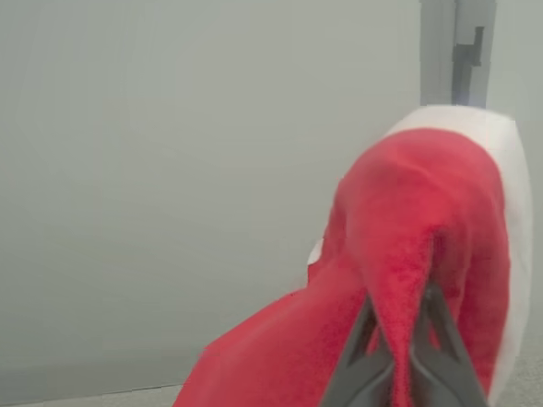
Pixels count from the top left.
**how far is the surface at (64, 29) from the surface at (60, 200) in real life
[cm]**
17.5cm

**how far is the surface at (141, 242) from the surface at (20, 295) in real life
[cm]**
17.7cm

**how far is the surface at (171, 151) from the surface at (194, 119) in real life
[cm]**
4.3cm

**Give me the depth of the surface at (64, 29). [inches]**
17.5in

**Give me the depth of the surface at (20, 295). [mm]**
618mm

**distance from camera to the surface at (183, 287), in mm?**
579mm

